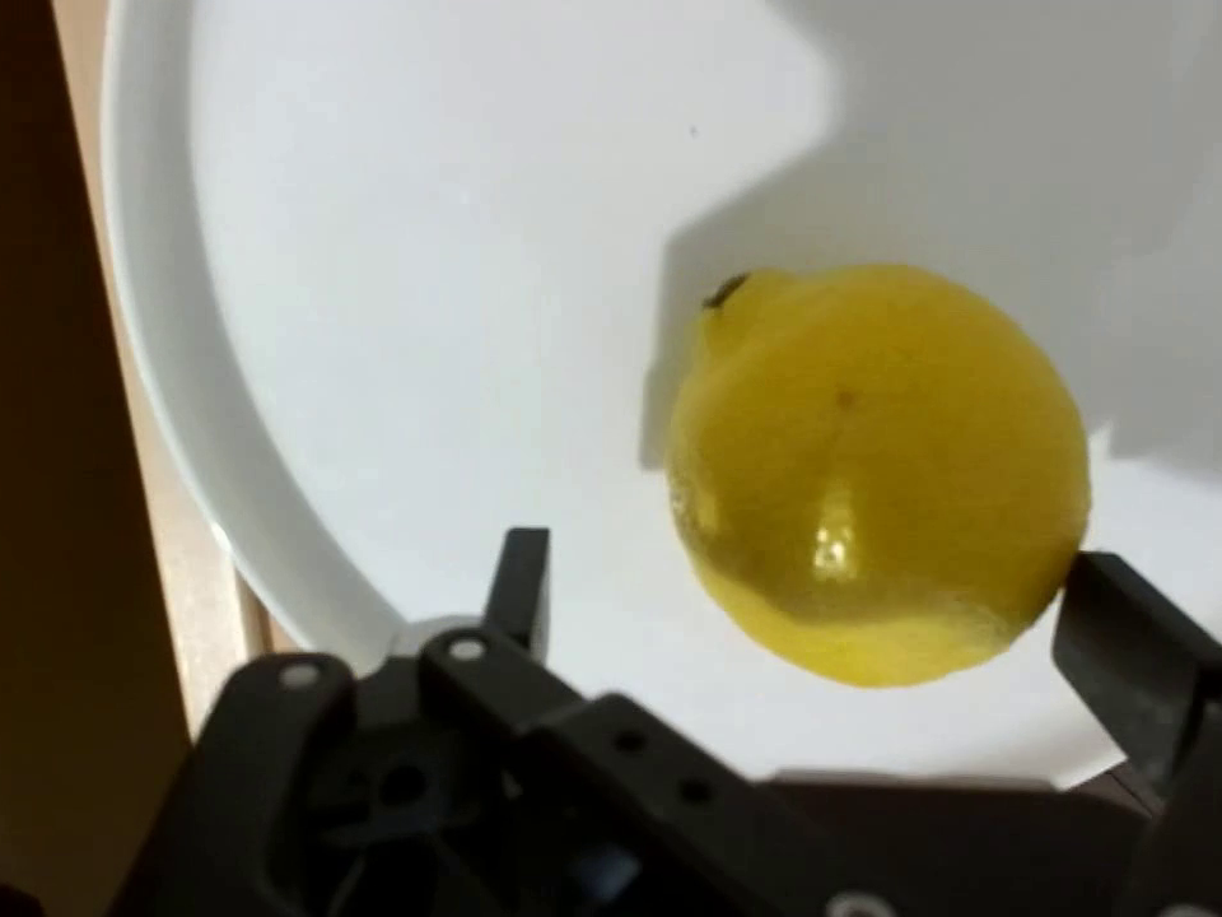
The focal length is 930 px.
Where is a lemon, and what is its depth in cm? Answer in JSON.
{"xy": [878, 479], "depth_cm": 13.5}
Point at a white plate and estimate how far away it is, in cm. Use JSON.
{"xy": [439, 293], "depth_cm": 17.4}
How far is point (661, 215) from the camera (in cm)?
17.4
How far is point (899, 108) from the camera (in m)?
0.173
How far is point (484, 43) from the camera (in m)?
0.163
